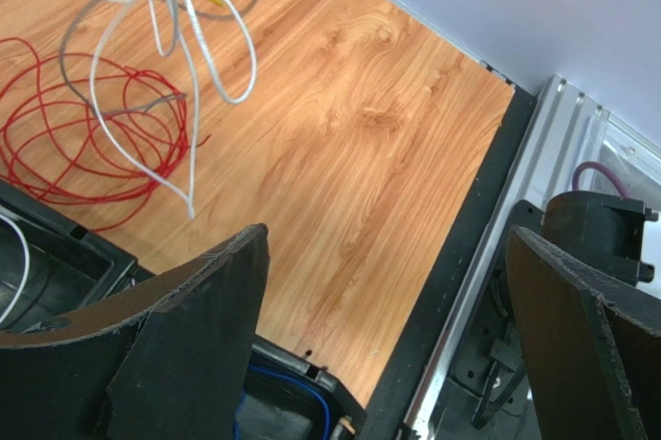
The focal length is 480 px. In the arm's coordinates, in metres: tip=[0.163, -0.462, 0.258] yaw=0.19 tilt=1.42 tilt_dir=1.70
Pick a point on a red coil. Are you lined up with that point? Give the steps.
Red coil: at (56, 132)
Spot straight below the gripper: (271, 364)
Gap right in the image: about -0.185 m
Gap up in the image: about 0.154 m
Image right, in the arm's axes = (cos(yaw), sin(yaw)) = (cos(0.19), sin(0.19)) = (0.982, 0.189)
Image up, in the arm's axes = (-sin(yaw), cos(yaw)) = (-0.189, 0.982)
Move = gap right * image right + gap up * image up = -0.185 * (0.982, 0.189) + 0.154 * (-0.189, 0.982) = (-0.211, 0.116) m
Target = tip + move = (0.163, -0.462) + (-0.211, 0.116) = (-0.048, -0.346) m
Length of the move = sqrt((-0.211)^2 + 0.116^2) = 0.241 m
Lined up (within 0.02 m)? 0.241 >= 0.02, so no
